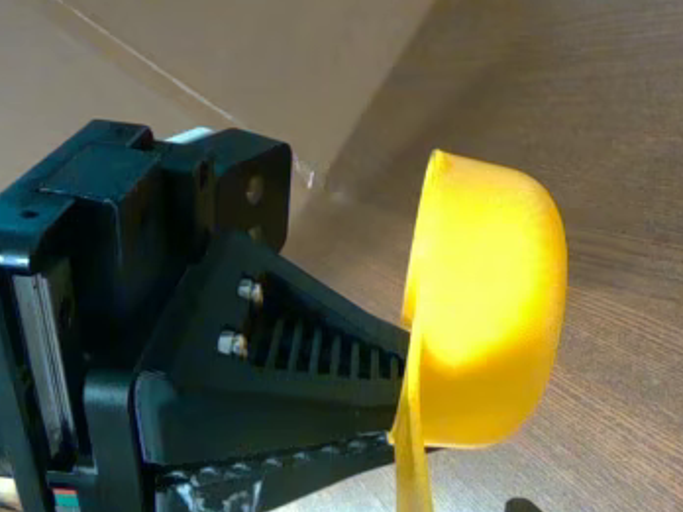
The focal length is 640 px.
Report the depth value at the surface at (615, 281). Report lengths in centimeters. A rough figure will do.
approx. 34 cm
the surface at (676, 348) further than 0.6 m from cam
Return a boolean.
false
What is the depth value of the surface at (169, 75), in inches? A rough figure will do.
approx. 31 in
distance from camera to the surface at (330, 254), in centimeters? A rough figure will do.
approx. 69 cm
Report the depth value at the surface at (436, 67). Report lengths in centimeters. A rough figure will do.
approx. 73 cm
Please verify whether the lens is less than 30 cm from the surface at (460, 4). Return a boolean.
false
